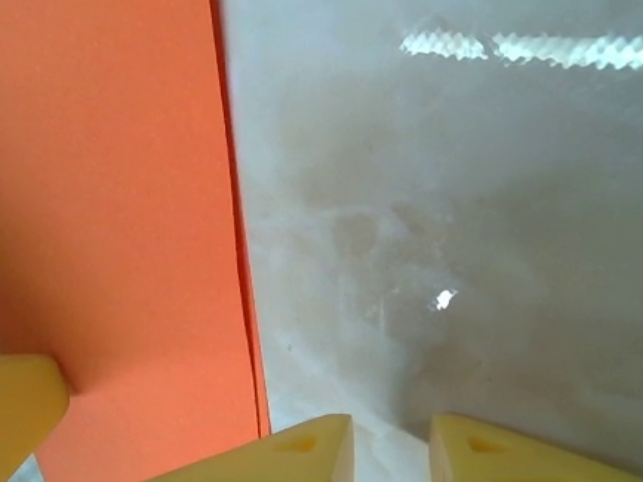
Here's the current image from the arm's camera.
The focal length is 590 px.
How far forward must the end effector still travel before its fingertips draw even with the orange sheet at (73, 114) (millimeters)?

About 38 millimeters.

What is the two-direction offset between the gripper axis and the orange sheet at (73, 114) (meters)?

Shift 0.06 meters left and 0.04 meters up.

